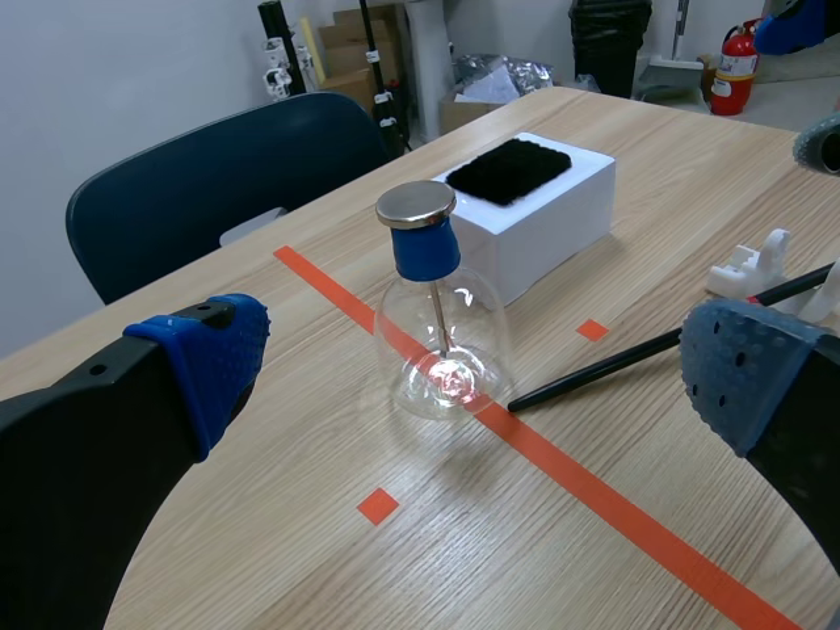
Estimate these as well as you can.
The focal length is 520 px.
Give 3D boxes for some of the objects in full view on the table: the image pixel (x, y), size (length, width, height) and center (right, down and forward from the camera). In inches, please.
clear glass bottle: [441, 335]; [3.4, 2.2, 6.1]; [0.4, 0.1, 13.2] in

